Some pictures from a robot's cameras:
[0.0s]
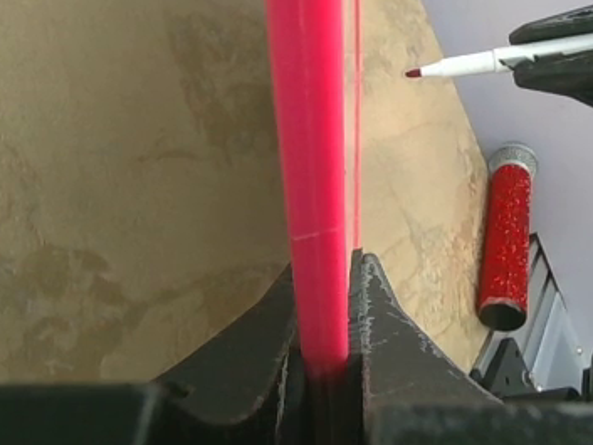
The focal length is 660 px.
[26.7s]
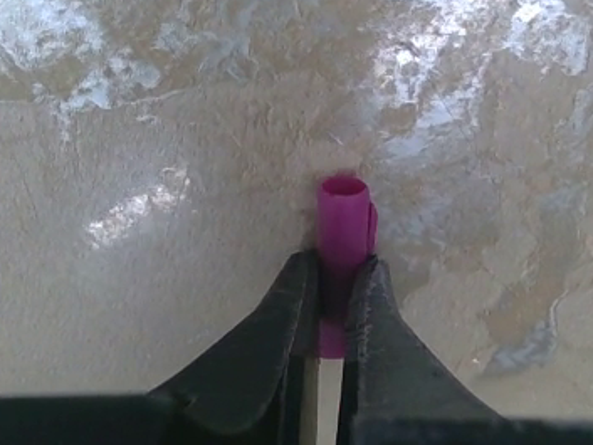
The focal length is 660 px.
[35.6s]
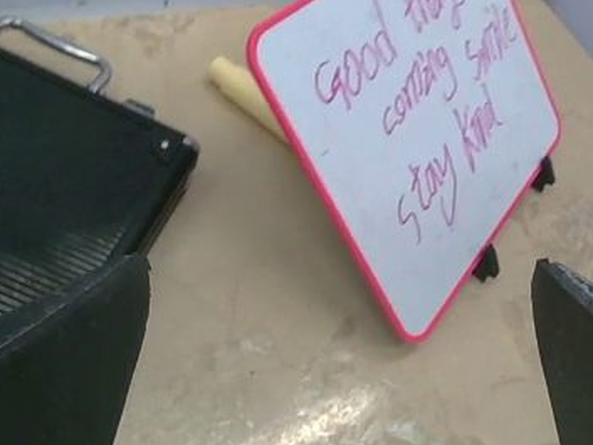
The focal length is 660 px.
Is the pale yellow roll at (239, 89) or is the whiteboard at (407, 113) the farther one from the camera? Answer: pale yellow roll
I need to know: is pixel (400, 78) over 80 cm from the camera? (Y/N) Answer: N
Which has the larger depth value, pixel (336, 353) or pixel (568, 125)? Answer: pixel (568, 125)
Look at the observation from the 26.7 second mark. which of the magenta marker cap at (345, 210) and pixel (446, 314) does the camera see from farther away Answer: pixel (446, 314)
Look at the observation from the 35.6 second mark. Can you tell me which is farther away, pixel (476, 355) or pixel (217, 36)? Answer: pixel (217, 36)
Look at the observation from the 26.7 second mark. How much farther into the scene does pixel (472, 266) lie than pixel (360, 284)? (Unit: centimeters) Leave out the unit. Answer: 2.6
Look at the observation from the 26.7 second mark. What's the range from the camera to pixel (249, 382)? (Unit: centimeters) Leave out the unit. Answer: 8.1
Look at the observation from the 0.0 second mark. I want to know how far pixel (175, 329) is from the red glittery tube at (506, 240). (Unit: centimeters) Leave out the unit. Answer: 37.7
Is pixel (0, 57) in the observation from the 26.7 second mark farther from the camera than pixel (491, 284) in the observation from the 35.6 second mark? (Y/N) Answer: N
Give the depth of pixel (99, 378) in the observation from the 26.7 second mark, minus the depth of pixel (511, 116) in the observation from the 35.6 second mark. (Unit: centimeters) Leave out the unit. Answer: -46.5
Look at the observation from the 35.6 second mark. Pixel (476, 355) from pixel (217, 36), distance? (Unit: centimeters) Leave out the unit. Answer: 40.1
